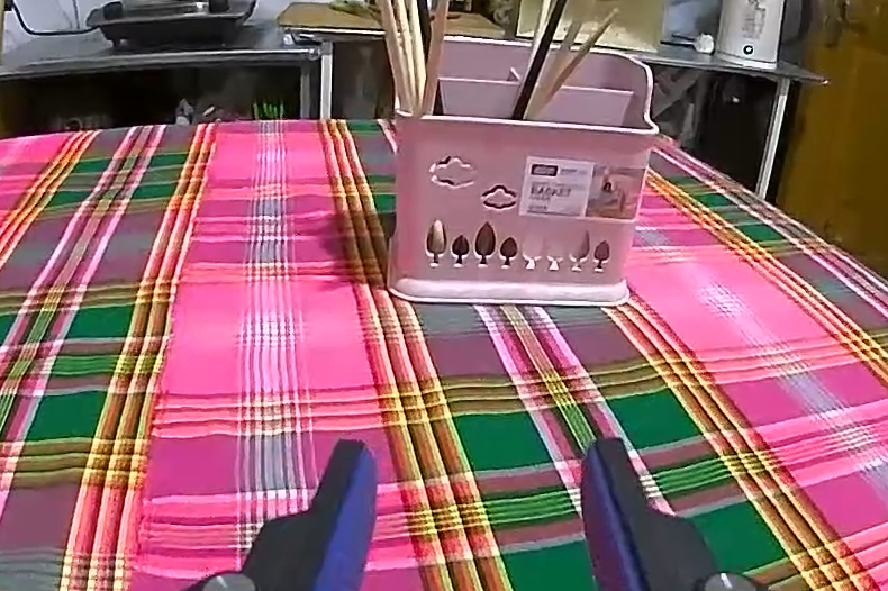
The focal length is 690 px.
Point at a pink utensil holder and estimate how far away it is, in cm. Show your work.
Location: (506, 210)
Edges: (397, 167), (644, 180)
Apparent span = sqrt((644 - 397)^2 + (180 - 167)^2) = 247 px
Actual span: about 13.8 cm
Distance = focal length * actual span / apparent span = 690 * 13.8 / 247 = 38.6 cm
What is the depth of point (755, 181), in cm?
154.0
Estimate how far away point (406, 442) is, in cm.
29.1
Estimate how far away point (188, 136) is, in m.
0.640
